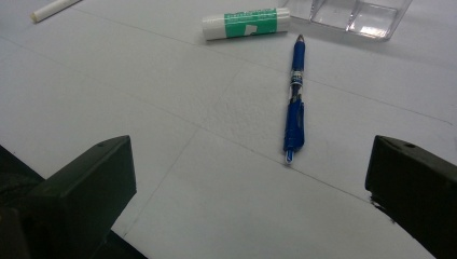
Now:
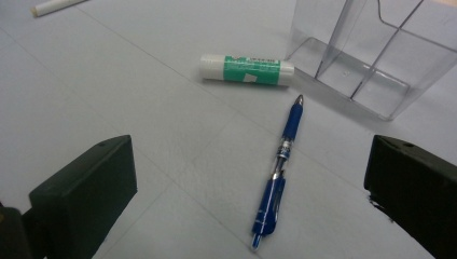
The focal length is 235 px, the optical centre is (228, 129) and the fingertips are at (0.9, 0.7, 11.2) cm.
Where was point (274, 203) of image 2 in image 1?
[298, 121]
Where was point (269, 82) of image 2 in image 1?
[269, 30]
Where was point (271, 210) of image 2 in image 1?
[297, 127]
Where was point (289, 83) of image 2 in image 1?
[287, 28]
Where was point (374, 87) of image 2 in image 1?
[365, 17]
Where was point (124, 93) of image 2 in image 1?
[135, 67]
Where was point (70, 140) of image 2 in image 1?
[94, 114]
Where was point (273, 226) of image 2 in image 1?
[302, 139]
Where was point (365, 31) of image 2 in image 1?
out of view
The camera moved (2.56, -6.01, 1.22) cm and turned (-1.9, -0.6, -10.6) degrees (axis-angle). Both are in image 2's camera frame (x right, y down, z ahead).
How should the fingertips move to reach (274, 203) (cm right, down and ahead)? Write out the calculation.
Match in image 1: (298, 121)
Lens distortion: small
With the camera's turn undone = (298, 121) rotated by (1.9, 0.6, 10.6) degrees = (302, 126)
Parallax in y = 126 - 203 = -77 px
Pixels from centre = 126 - 129 = -3 px
Depth = (focal length · move down - pixels from centre · move ahead) / parallax = (235 · (-6.01) - (-3) · 1.22) / (-77) = (-1412.35 - (-3.66)) / (-77) = -1408.69 / (-77) = 18.3 cm
Right of the camera = (x - centre x) · depth / focal length = (274 - 228) · 18.3 / 235 = 3.6 cm
Down from the camera = (y - centre y) · depth / focal length = (203 - 129) · 18.3 / 235 = 5.8 cm
From the fingertips = (right, down, depth) - fingertips = (3.6, 5.8, 18.3) - (0.9, 0.7, 11.2) = (2.7, 5.1, 7.1) cm
If I closed now, would that point be between the fingertips? no
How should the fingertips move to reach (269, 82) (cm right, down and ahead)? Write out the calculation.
Match in image 1: (269, 30)
Lens distortion: small
With the camera's turn undone = (269, 30) rotated by (1.9, 0.6, 10.6) degrees = (291, 30)
Parallax in y = 30 - 82 = -52 px
Pixels from centre = 30 - 129 = -99 px
Depth = (focal length · move down - pixels from centre · move ahead) / parallax = (235 · (-6.01) - (-99) · 1.22) / (-52) = (-1412.35 - (-120.78)) / (-52) = -1291.57 / (-52) = 24.8 cm
Right of the camera = (x - centre x) · depth / focal length = (269 - 228) · 24.8 / 235 = 4.3 cm
Down from the camera = (y - centre y) · depth / focal length = (82 - 129) · 24.8 / 235 = -5.0 cm
From the fingertips = (right, down, depth) - fingertips = (4.3, -5.0, 24.8) - (0.9, 0.7, 11.2) = (3.4, -5.7, 13.6) cm
If I closed now, would that point be between the fingertips? no
